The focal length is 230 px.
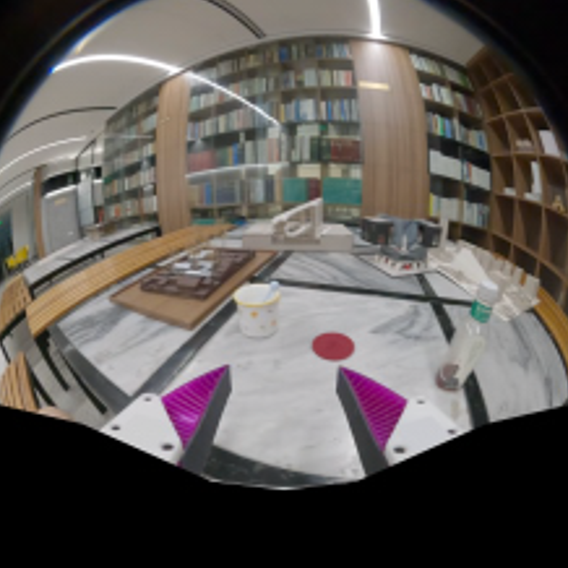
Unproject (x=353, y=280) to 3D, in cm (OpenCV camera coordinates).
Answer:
(24.0, -1.4, 77.0)

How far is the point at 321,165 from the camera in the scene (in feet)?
7.30

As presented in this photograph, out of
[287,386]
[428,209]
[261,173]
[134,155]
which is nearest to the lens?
[287,386]

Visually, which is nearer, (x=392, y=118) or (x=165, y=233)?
(x=392, y=118)

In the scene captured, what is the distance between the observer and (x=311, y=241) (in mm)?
1070

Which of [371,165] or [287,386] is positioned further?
[371,165]

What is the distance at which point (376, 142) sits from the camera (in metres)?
1.91

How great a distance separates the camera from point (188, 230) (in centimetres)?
216.6

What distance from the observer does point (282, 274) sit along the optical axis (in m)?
0.82

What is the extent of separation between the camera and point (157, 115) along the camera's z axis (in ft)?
7.95

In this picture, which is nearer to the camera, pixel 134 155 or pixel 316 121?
pixel 316 121

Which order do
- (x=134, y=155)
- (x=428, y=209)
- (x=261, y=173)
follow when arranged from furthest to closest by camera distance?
(x=134, y=155) → (x=261, y=173) → (x=428, y=209)

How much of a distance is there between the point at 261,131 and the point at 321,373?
270.1 cm

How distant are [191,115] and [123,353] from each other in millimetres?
3304

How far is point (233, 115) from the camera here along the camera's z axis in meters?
2.21

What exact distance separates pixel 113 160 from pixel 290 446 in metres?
5.21

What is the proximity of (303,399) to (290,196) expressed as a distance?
2440mm

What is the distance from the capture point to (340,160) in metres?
2.14

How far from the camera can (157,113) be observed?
2.47 m

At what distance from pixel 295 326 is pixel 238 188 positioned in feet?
8.21

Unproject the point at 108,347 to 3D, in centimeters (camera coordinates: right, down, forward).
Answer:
(-43.7, 15.9, 41.9)

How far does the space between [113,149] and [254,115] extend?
130.43 inches

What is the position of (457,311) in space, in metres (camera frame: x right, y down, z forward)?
(0.531, 0.084, 0.543)
